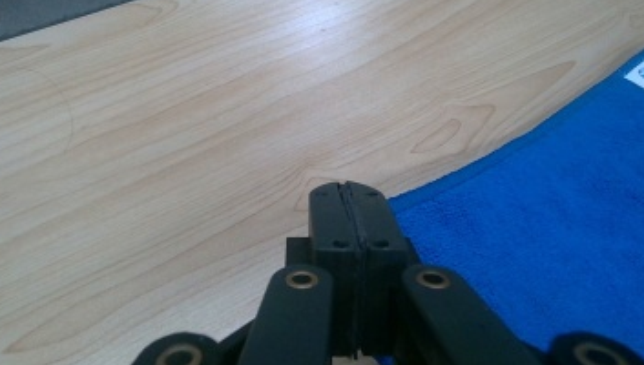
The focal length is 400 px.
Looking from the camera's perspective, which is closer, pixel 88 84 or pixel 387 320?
pixel 387 320

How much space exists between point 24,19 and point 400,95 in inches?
51.31

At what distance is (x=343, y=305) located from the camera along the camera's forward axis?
3.20 inches

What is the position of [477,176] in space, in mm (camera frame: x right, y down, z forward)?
(75, -3, 197)

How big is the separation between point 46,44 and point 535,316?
0.294 m

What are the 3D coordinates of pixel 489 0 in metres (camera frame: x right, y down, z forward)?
(0.116, -0.126, 0.283)

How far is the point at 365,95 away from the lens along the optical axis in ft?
0.741

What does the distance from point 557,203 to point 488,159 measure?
3.7 cm

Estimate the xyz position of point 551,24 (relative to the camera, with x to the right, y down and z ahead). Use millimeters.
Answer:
(153, -105, 274)

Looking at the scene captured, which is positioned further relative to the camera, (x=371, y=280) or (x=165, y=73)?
(x=165, y=73)

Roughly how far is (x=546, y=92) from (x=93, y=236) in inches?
10.00

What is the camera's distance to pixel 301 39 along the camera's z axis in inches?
9.73

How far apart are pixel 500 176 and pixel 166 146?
0.546ft

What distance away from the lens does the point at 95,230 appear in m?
0.169

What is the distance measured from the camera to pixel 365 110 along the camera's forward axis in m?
0.220

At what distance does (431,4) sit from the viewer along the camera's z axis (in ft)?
0.905

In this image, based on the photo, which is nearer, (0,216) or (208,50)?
(0,216)

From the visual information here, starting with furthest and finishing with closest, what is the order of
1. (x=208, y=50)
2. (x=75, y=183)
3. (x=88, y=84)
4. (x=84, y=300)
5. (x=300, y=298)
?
(x=208, y=50)
(x=88, y=84)
(x=75, y=183)
(x=84, y=300)
(x=300, y=298)

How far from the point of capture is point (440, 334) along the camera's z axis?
2.33 inches

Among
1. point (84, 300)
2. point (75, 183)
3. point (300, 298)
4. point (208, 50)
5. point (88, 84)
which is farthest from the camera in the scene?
point (208, 50)

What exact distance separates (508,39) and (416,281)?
0.791ft

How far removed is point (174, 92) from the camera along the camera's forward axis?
0.709 ft

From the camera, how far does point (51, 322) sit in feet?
0.484
